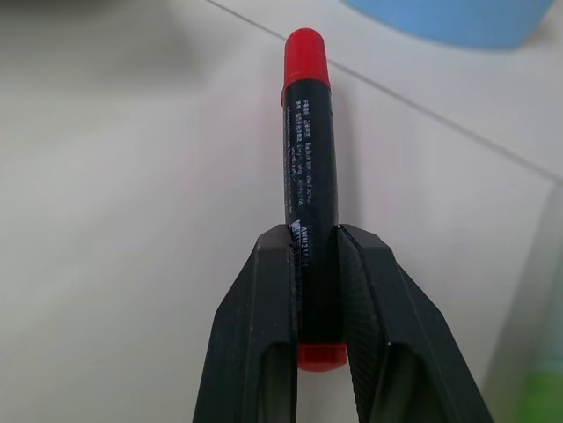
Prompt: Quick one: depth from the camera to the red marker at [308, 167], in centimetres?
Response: 10.0 cm

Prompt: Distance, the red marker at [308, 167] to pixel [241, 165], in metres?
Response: 0.035 m

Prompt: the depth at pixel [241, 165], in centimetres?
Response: 12.7 cm

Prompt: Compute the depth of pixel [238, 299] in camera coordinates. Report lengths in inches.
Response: 2.6 in

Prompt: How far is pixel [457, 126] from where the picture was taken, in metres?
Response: 0.161 m

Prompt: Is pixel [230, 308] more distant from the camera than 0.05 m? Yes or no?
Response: Yes

